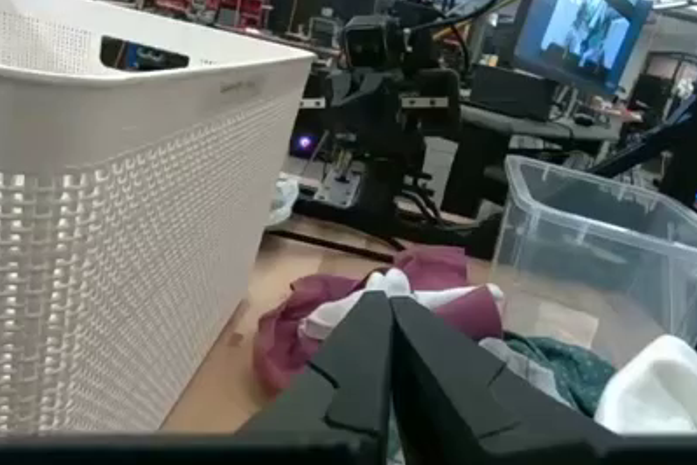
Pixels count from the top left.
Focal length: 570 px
1. To hold on to the part of the white cloth located at (668, 395) with a single half-width crop, which side should I cut away, left or right? Format: JSON
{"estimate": "left"}
2. To centre the white cloth located at (668, 395) by trimming the frame, which side should I trim, left or right? Format: JSON
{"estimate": "left"}
